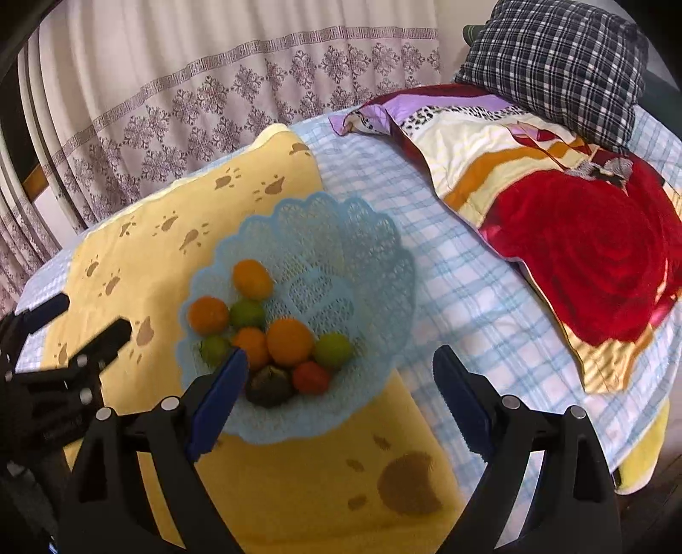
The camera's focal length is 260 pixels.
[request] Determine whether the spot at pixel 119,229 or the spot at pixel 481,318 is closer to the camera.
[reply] spot at pixel 481,318
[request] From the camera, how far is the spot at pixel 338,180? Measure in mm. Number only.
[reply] 376
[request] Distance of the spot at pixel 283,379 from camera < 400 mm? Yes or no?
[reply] Yes
